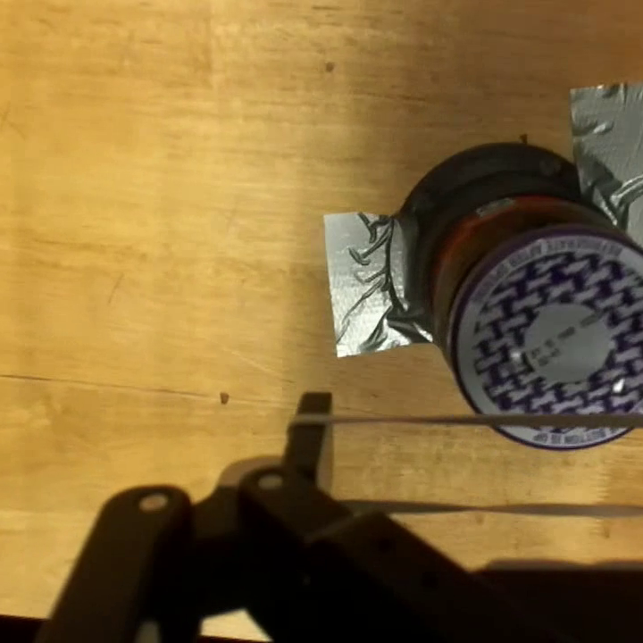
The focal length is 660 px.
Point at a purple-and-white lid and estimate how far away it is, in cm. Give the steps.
Position in the image: (566, 342)
Opposite edges: (567, 225), (567, 412)
Size in pixels = 412 − 225 = 187 px
Actual size ≈ 5.3 cm
Depth = focal length × actual size ÷ size in pixels = 660 × 5.3 ÷ 187 = 18.7 cm
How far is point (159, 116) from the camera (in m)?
0.300
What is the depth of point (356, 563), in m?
0.087
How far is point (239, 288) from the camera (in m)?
0.321
